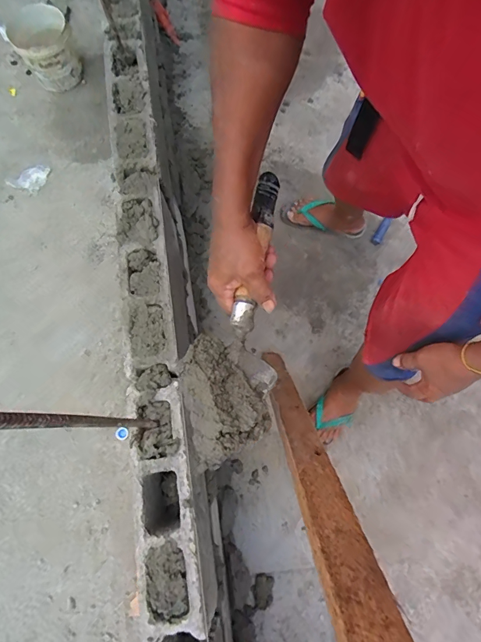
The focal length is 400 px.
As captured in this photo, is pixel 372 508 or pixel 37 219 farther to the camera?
pixel 37 219

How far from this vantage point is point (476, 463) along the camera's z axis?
1043 mm

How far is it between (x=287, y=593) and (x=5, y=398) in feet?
3.06

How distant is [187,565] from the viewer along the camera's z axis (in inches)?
23.79

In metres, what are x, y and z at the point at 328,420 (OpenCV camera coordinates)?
(0.236, 0.267, 1.057)

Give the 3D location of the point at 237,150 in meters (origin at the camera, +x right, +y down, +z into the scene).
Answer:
(-0.003, -0.181, 0.420)

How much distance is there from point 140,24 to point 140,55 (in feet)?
0.36

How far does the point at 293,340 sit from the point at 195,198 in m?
0.57

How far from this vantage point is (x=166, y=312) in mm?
725

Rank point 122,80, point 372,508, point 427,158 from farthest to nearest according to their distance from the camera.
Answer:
point 372,508 → point 122,80 → point 427,158

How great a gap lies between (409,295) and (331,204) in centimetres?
71.0

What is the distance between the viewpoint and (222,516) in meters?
1.02

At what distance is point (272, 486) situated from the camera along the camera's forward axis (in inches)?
42.38

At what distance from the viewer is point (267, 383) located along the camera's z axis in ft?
1.66

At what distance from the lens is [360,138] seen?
0.64 m

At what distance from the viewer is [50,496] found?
107.9cm

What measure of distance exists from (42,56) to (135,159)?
34.97 inches

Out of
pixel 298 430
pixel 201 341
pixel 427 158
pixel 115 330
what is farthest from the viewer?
pixel 115 330

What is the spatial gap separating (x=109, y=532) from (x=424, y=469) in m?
0.86

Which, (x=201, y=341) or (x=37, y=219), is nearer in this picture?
(x=201, y=341)

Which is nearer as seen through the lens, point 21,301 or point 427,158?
point 427,158

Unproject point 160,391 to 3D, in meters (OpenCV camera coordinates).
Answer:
(-0.139, 0.122, 0.684)

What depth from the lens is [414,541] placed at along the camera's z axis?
102.1cm
